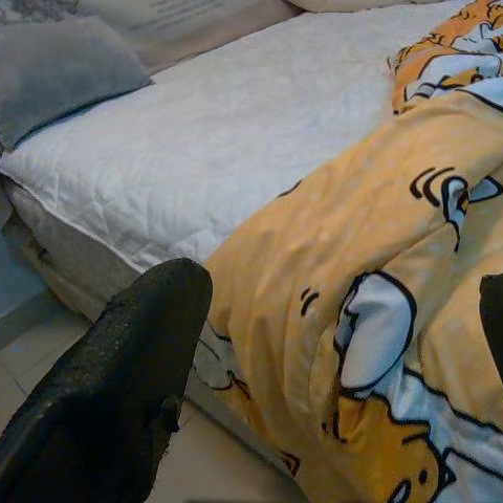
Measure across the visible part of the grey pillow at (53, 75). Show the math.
Real size ≈ 21.3 cm
Opposite edges: (28, 23), (70, 111)
Apparent size = √((70 − 28)² + (111 − 23)²) = 98 px
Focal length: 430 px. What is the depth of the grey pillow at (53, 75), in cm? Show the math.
Distance from the camera = focal length × real size / apparent size = 430 × 21.3 / 98 = 93.5 cm
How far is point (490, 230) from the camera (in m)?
0.382
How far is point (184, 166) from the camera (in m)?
0.674
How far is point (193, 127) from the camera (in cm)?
79.3
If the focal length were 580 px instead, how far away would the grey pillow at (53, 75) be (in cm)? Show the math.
Distance from the camera = focal length × real size / apparent size = 580 × 21.3 / 98 = 126.1 cm
